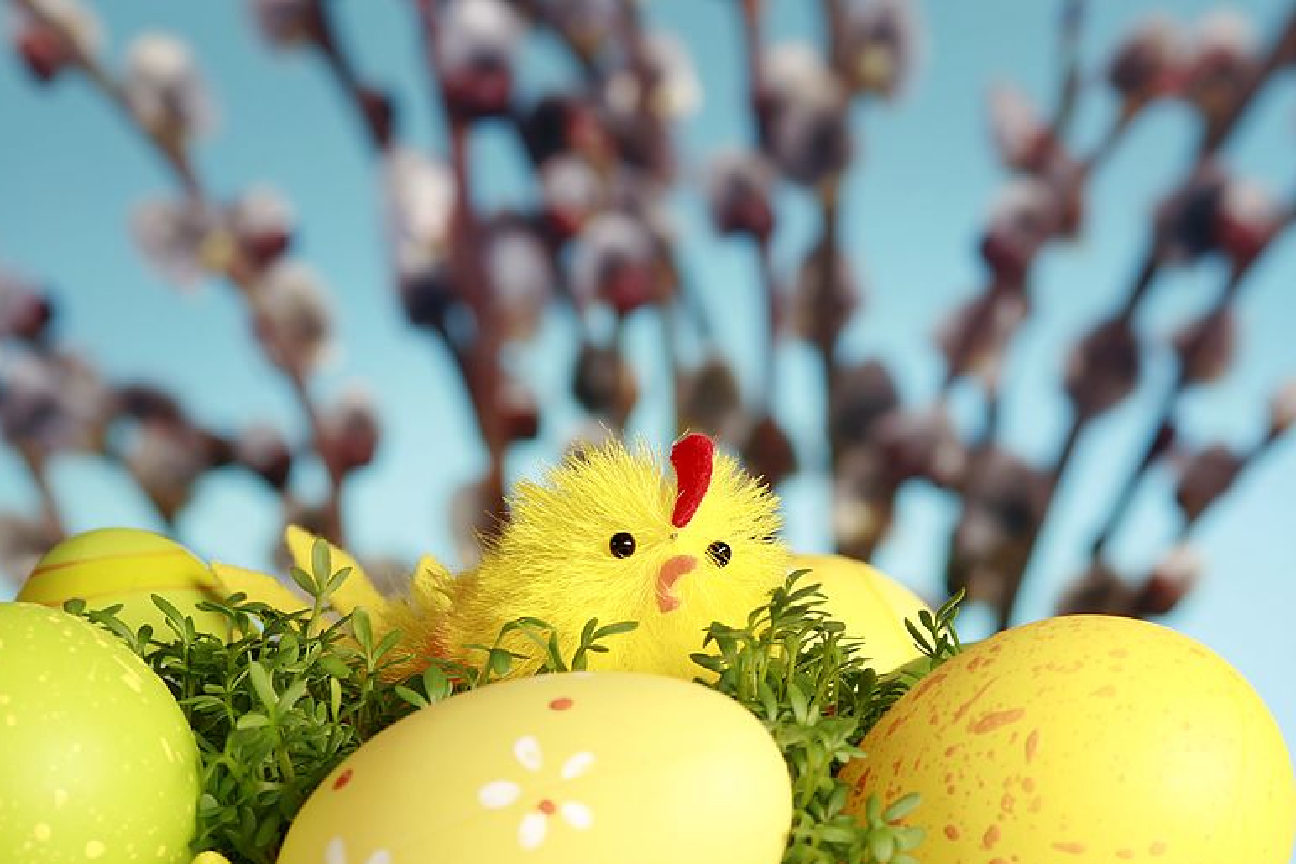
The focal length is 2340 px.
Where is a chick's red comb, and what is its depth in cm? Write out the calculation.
Position in the image: (690, 475)
Edge pixels: (680, 527), (697, 432)
Apparent size = √((697 − 680)² + (527 − 432)²) = 97 px
Physical size ≈ 1.1 cm
Depth = focal length × physical size ÷ apparent size = 2340 × 1.1 ÷ 97 = 26.5 cm
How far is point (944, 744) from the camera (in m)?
0.24
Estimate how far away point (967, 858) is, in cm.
24.1
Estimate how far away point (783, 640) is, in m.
0.26
